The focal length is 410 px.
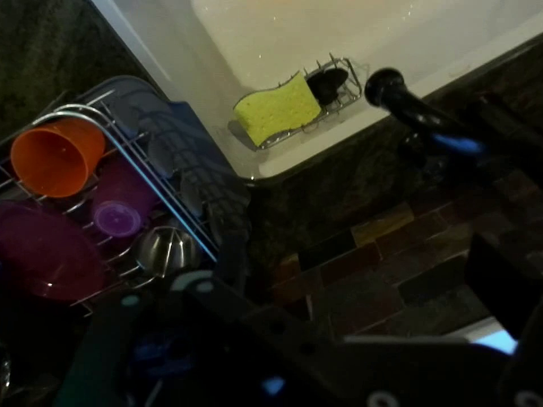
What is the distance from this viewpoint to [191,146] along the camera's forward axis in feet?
1.821

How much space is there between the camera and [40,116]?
1.397 ft

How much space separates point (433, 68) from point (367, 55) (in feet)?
0.415

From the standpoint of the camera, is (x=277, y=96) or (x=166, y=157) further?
(x=277, y=96)

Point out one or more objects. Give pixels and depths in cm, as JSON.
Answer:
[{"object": "yellow sponge", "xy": [279, 111], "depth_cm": 62.1}]

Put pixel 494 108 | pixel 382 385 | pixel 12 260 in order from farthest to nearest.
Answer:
pixel 12 260 > pixel 494 108 > pixel 382 385

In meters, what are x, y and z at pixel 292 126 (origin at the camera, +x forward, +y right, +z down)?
(0.637, 0.032, -0.119)

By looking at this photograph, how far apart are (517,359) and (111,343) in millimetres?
83

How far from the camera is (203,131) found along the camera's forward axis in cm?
54.8

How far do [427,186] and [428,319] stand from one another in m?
0.236

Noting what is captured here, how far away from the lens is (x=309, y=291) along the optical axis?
0.631 metres

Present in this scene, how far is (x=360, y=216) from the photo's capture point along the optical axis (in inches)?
26.50

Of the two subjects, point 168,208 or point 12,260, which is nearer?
point 168,208

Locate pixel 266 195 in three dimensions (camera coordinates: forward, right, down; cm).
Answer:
(63.9, -0.7, -1.3)

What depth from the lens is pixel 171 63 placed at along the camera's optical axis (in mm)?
591

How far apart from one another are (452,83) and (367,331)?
1.166 ft

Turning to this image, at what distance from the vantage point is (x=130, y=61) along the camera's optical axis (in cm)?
51.8

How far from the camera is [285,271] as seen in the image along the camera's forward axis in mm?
693
